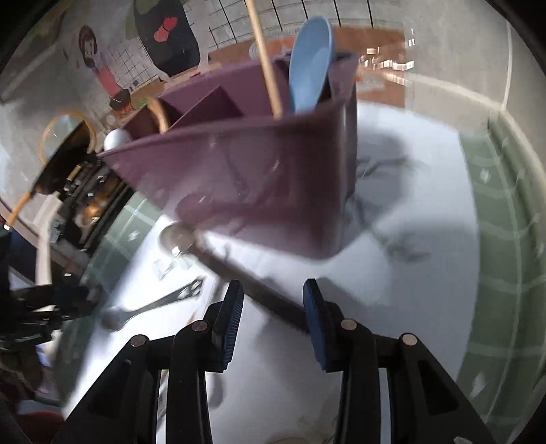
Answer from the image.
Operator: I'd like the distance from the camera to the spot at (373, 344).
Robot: About 0.065 m
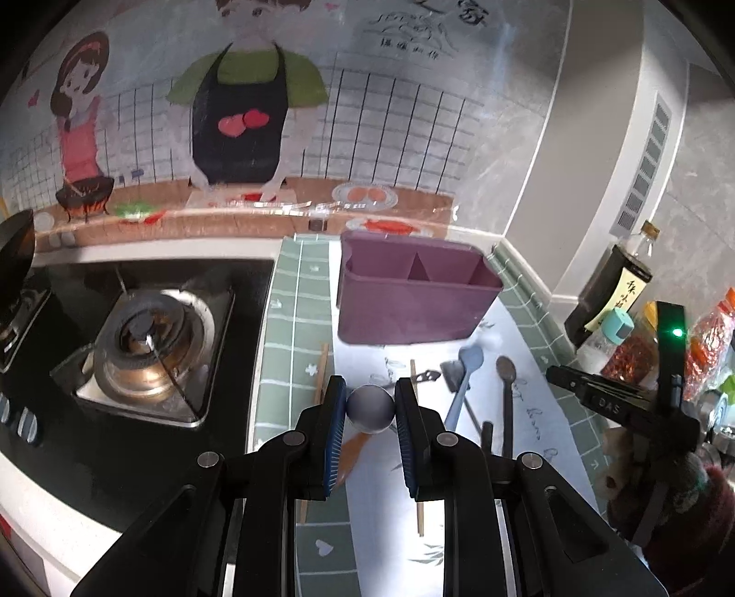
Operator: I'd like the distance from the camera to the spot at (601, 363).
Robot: About 0.350 m
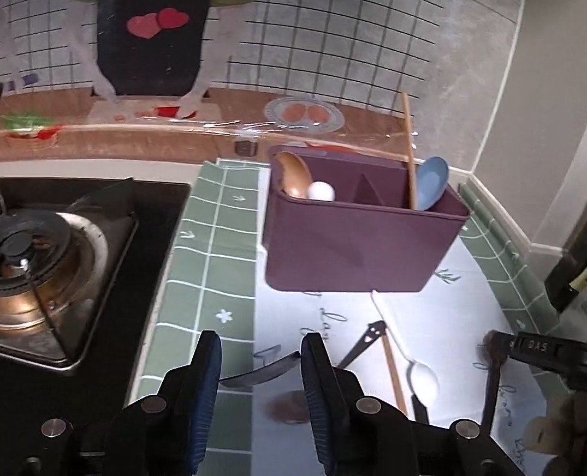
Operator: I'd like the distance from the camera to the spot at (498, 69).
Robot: About 0.419 m
